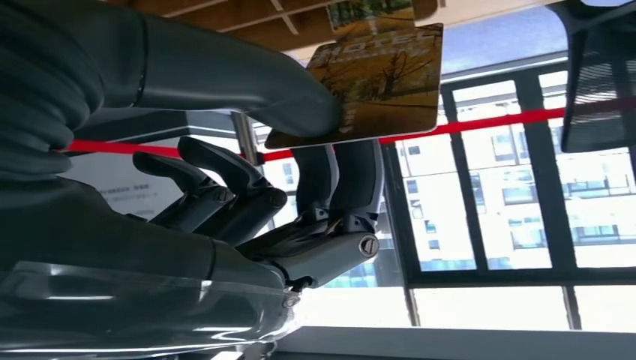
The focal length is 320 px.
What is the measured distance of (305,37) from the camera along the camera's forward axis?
0.30 m

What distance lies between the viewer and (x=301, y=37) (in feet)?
1.00

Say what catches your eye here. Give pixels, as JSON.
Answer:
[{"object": "card", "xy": [378, 83]}]

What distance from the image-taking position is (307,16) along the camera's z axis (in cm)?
29.7

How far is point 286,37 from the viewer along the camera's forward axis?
306 mm
